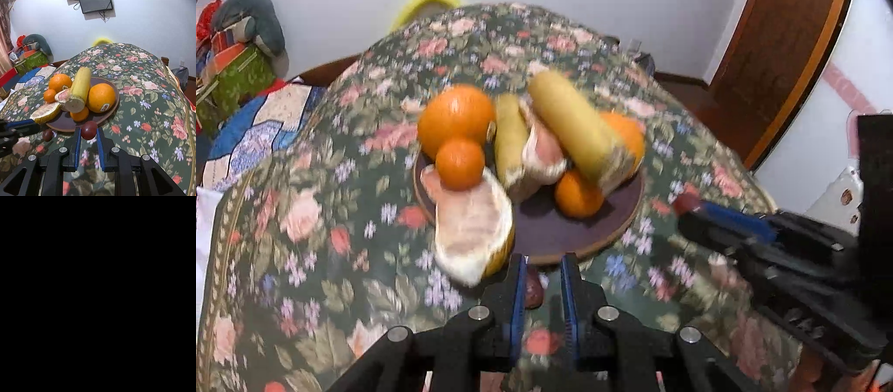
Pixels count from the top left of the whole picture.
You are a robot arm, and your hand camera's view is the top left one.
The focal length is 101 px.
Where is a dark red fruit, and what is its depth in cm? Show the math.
Pixel: (88, 129)
Edge pixels: (88, 140), (89, 120)
Span in the image = √((89 − 88)² + (140 − 120)²) = 20 px
Actual span ≈ 2.4 cm
Depth = focal length × actual span / span in the image = 101 × 2.4 / 20 = 12.1 cm
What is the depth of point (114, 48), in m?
0.496
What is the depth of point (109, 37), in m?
1.113
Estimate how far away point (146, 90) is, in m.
0.236
